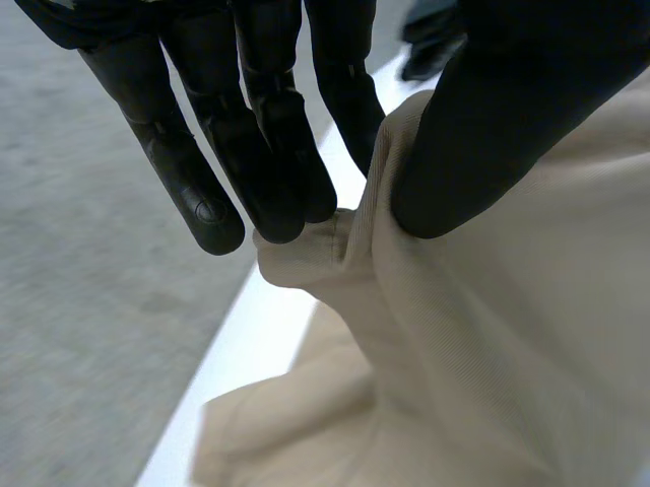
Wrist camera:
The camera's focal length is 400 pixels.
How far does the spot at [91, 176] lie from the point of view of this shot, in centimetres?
55.3 cm

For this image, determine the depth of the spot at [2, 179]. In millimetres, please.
487 mm

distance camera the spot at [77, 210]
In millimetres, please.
537 mm

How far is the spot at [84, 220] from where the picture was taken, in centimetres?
54.1 cm

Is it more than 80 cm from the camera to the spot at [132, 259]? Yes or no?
no

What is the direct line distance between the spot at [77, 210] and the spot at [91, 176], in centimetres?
5.3 cm

